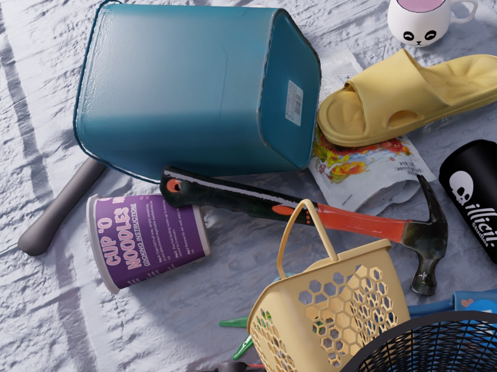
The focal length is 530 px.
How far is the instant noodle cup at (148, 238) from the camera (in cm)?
65.5
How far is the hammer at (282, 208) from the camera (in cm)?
60.6
